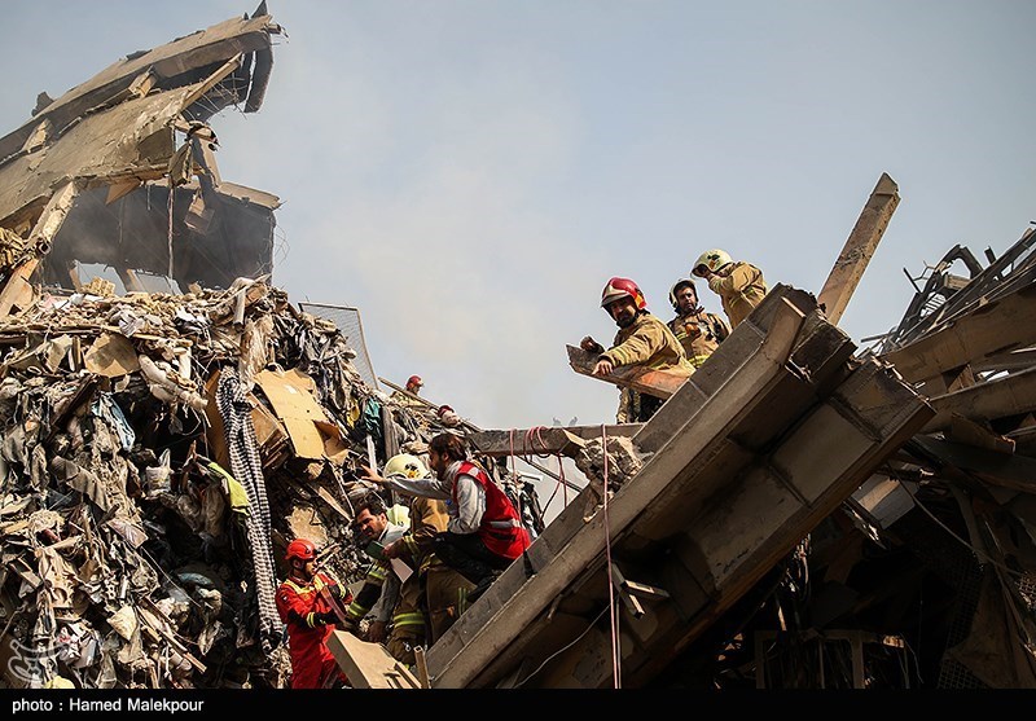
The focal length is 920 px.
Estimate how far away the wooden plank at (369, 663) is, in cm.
384.3
